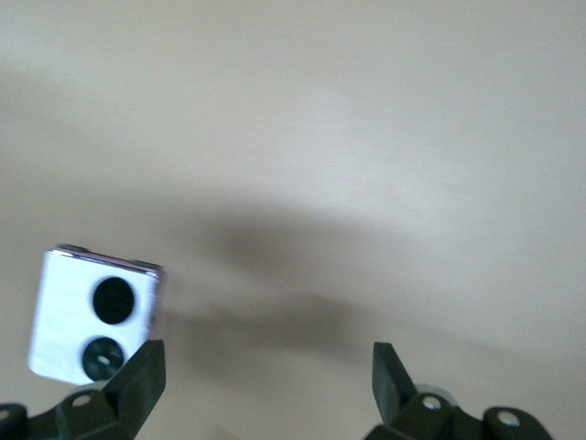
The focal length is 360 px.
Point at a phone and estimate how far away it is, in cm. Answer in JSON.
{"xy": [98, 300], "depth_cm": 22.6}
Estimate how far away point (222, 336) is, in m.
0.238
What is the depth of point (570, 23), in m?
0.217
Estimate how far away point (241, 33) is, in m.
0.230
